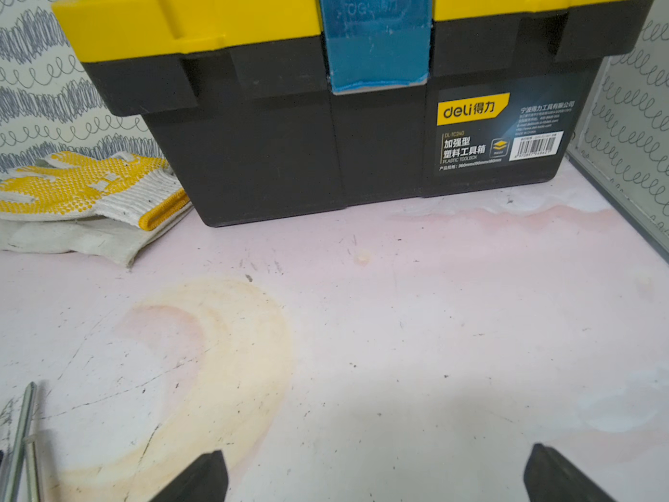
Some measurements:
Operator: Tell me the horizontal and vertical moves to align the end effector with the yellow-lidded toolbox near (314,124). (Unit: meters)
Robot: left by 0.044 m; up by 0.080 m
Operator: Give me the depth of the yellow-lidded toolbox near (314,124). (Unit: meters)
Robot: 0.235 m
